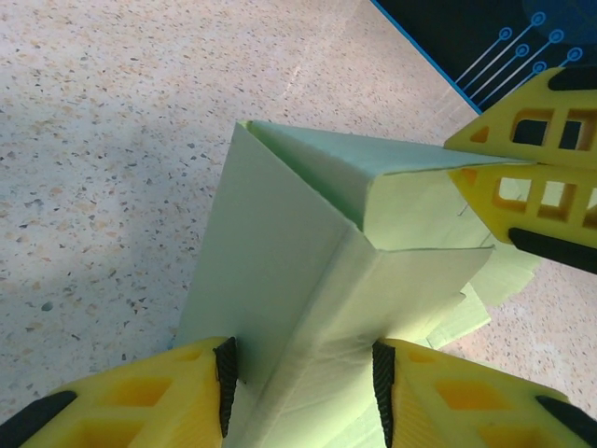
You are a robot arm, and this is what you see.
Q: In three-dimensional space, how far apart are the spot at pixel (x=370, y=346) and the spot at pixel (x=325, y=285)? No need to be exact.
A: 0.04 metres
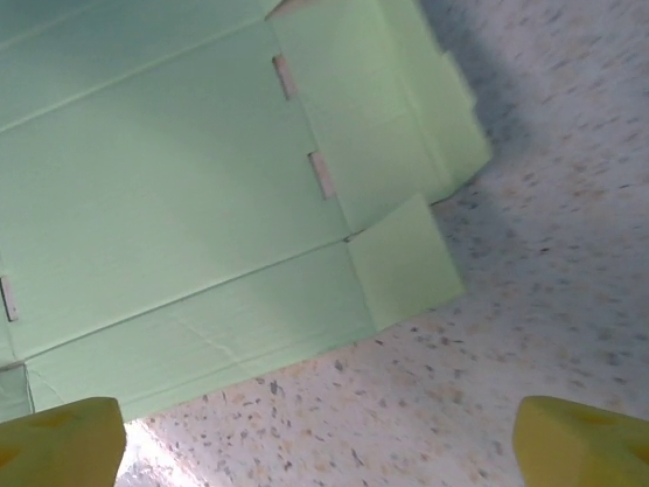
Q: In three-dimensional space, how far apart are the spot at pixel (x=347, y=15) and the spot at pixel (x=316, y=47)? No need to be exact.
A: 0.02 metres
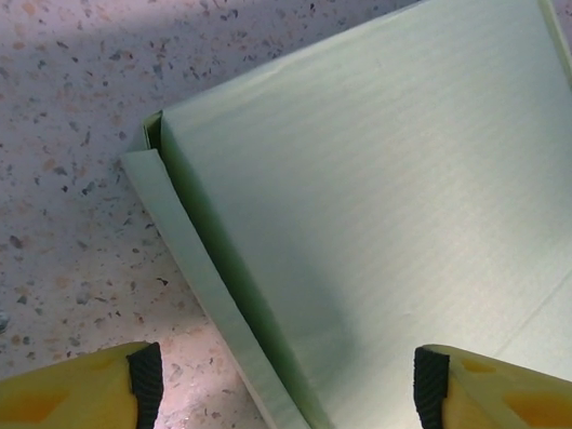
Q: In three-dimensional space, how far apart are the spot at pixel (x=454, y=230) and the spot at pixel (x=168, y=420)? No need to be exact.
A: 0.10 metres
